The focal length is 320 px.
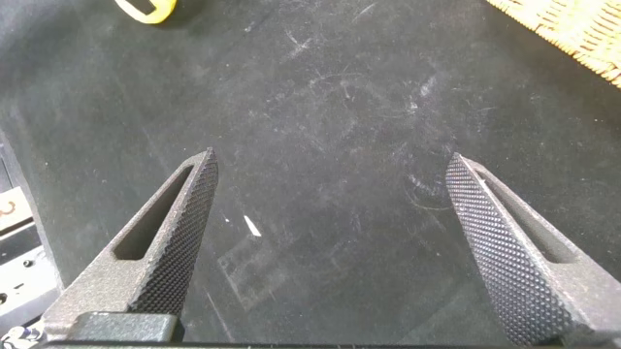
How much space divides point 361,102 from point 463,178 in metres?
0.162

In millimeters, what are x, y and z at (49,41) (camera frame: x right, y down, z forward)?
(-331, -175, 399)

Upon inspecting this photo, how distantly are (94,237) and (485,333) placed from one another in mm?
348

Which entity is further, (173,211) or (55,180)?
(55,180)

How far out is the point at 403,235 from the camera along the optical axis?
23.0 cm

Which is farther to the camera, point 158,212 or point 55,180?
point 55,180

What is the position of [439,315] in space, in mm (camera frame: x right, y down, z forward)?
(89, 93, 212)

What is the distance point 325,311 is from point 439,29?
0.796 feet

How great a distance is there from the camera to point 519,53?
0.775ft

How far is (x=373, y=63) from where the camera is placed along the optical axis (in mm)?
267

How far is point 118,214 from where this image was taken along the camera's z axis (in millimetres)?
308

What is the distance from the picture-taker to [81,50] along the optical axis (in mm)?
376

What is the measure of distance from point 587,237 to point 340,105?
19.3 centimetres

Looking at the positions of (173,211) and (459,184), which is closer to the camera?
(173,211)

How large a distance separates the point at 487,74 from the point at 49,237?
445 mm

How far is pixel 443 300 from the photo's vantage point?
21.3cm

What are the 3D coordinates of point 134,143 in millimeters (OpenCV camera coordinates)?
(-179, -35, 323)

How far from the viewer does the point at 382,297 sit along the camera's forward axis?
0.737ft

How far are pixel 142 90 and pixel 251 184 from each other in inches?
6.85

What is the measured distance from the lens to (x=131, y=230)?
89 millimetres

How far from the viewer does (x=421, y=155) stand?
239mm

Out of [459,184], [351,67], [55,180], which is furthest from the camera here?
[55,180]

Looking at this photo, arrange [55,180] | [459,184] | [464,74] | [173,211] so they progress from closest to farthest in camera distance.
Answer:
[173,211]
[459,184]
[464,74]
[55,180]
